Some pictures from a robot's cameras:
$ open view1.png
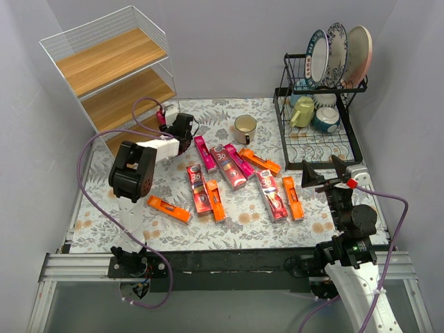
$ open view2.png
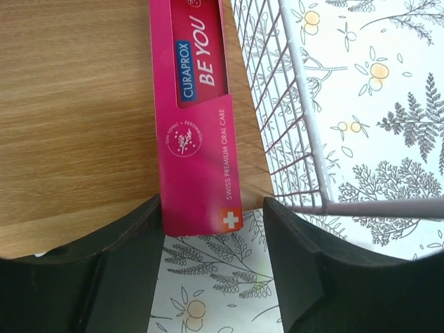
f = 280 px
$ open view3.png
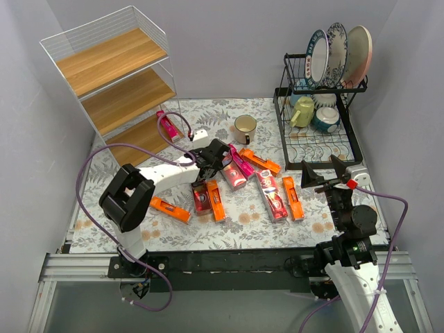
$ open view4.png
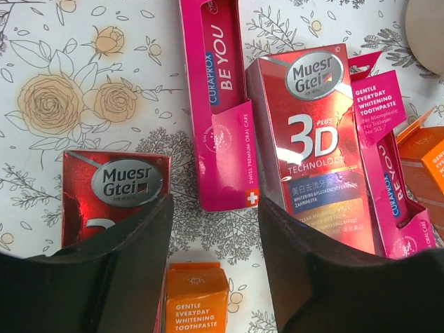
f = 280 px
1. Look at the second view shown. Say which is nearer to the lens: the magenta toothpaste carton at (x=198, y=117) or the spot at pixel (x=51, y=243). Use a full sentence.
The nearer to the camera, of the magenta toothpaste carton at (x=198, y=117) and the spot at pixel (x=51, y=243), is the magenta toothpaste carton at (x=198, y=117).
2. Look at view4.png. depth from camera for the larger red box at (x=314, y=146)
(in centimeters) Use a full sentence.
Judging by eye, the larger red box at (x=314, y=146) is 16.7 cm from the camera.
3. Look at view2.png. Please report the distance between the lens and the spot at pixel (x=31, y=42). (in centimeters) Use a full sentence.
In camera coordinates, the spot at pixel (x=31, y=42) has a depth of 16.1 cm.
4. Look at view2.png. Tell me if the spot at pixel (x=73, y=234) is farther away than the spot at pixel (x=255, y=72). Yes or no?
No.
